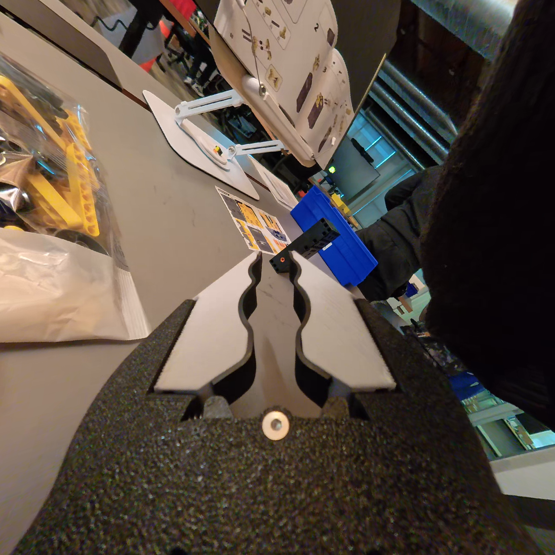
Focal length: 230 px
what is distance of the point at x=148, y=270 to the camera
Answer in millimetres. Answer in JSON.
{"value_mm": 177}
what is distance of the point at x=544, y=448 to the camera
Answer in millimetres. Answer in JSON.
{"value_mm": 2798}
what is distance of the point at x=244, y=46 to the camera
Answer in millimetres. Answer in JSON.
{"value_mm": 253}
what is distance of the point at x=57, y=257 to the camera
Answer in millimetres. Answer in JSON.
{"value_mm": 111}
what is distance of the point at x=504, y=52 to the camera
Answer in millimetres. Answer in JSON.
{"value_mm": 63}
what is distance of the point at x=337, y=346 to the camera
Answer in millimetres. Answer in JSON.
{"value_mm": 75}
